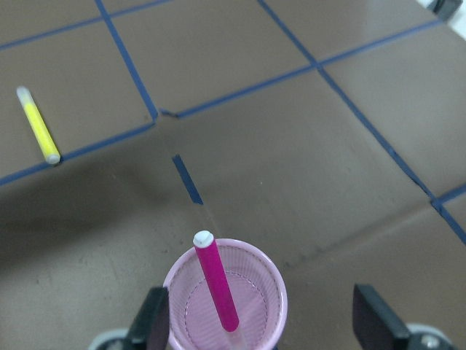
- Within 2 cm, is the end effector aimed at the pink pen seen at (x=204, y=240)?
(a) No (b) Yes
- a
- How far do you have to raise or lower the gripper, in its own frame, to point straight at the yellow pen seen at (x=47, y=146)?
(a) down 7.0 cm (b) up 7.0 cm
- b
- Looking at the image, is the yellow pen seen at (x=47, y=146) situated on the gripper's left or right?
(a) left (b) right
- a
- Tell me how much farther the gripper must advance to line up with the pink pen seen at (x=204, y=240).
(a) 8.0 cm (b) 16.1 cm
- a
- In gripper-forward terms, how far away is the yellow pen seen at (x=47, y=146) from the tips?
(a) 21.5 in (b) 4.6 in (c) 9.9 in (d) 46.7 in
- c
